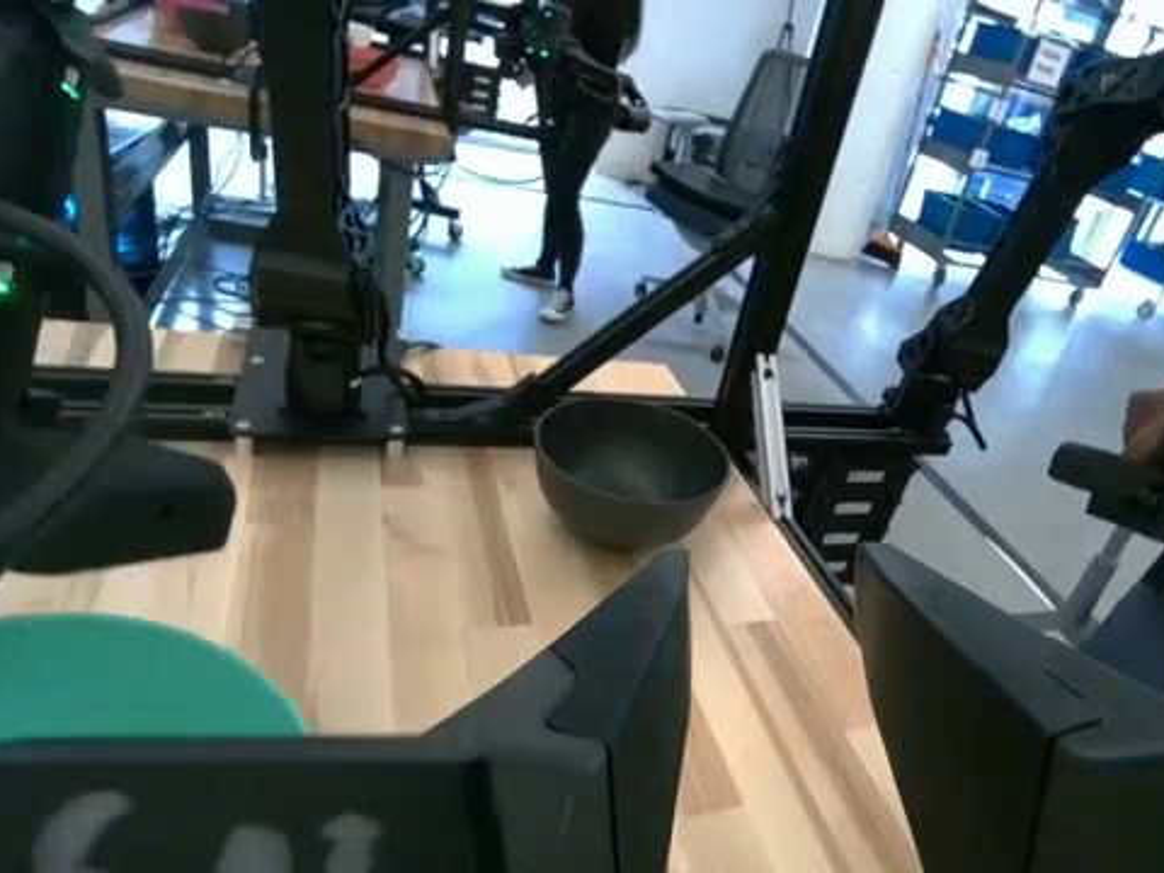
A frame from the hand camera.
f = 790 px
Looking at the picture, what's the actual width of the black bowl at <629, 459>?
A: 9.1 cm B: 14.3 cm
B: 14.3 cm
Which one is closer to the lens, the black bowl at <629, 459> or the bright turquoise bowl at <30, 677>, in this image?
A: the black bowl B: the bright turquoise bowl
B: the bright turquoise bowl
